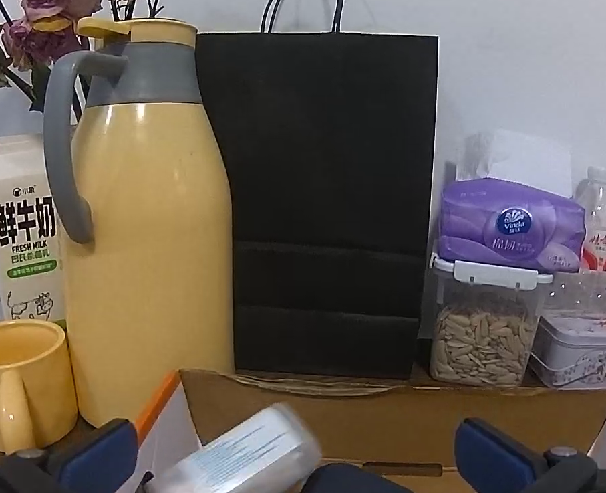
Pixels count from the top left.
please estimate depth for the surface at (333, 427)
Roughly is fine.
33 cm
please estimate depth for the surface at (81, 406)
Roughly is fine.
36 cm
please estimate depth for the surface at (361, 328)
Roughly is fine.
47 cm
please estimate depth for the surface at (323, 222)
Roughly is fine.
46 cm
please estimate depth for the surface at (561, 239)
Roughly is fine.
40 cm
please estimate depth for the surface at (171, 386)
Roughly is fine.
30 cm
